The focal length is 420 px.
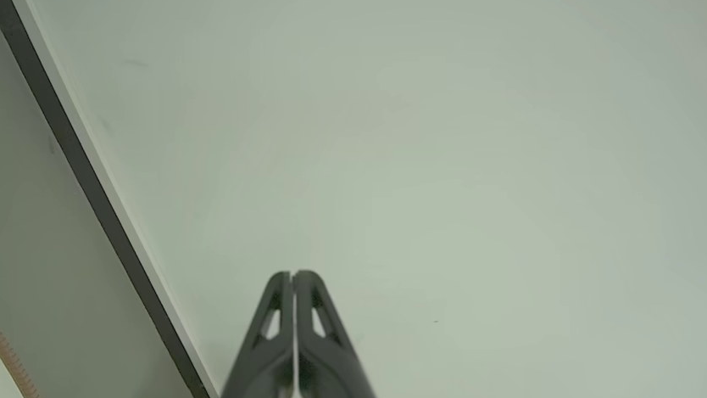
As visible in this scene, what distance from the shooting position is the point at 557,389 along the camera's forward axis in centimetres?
92.8

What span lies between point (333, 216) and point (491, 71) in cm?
33.0

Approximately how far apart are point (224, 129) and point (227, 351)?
1.628 ft

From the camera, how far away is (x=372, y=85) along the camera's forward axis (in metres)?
0.671

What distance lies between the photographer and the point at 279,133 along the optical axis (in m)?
0.691

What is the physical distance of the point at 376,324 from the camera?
84.7 centimetres

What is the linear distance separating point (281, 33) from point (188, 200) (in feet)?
1.063

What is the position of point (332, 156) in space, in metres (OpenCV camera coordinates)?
(-0.036, -0.070, 0.710)

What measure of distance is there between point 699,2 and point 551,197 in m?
0.319

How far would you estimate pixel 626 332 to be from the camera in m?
0.870

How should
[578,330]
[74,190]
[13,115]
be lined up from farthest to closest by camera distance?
1. [578,330]
2. [74,190]
3. [13,115]

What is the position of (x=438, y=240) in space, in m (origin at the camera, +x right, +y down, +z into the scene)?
(0.152, 0.077, 0.779)

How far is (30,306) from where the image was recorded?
0.526 m

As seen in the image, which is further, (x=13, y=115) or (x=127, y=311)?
(x=127, y=311)

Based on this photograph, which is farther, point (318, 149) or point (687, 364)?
point (687, 364)

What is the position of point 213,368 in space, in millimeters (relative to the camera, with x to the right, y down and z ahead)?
(-321, 393, 886)

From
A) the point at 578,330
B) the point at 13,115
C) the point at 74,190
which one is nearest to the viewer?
the point at 13,115

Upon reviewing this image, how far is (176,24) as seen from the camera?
618mm

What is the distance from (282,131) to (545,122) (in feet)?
1.343

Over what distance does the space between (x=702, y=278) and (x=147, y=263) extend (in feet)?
3.418

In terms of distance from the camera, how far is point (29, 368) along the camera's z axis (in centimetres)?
49.5

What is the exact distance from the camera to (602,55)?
672 mm

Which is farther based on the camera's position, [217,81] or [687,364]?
[687,364]
